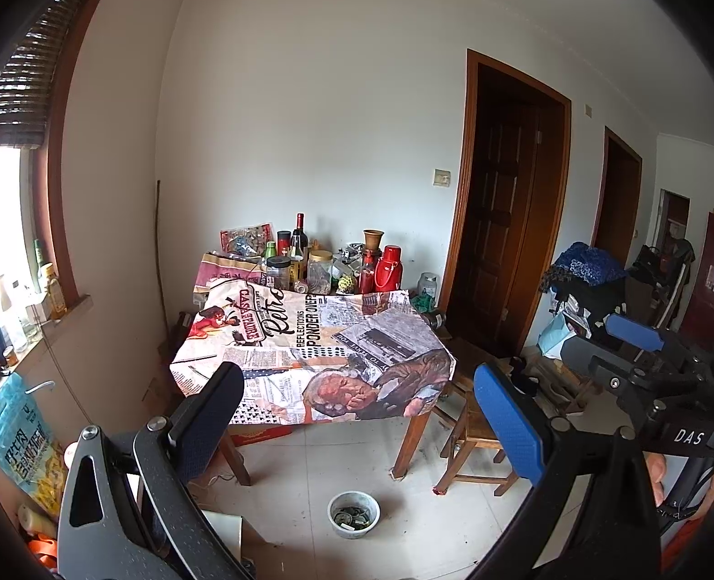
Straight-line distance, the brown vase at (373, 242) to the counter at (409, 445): 32 inches.
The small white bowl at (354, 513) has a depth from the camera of 33 inches.
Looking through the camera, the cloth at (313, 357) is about 28 inches away.
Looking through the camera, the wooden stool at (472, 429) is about 32 inches away.
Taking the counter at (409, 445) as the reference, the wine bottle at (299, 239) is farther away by 7 inches.
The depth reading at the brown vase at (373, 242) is 44 inches.
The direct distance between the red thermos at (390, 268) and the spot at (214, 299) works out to 25 inches.
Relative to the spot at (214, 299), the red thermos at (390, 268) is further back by 7 inches.
